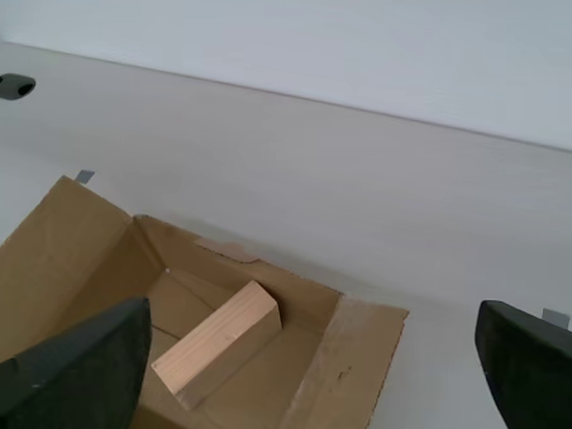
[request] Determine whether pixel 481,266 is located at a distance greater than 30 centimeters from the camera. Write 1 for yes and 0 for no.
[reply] 1
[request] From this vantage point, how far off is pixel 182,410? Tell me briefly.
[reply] About 46.9 centimeters from the camera.
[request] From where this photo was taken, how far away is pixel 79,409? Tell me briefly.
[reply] Maybe 7.2 centimeters.
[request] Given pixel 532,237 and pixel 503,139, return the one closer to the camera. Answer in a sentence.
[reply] Pixel 532,237 is in front.
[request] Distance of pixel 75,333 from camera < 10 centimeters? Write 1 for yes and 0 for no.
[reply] 1
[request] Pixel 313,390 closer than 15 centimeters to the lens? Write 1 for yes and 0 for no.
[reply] 0
